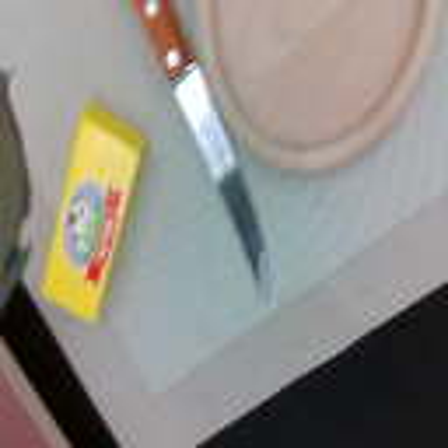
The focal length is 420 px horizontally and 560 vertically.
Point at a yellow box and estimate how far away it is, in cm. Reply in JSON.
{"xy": [106, 162], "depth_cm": 24.0}
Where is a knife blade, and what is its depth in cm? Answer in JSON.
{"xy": [194, 96], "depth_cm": 24.1}
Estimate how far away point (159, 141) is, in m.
0.258
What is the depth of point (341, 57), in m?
0.236
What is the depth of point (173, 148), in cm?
25.9
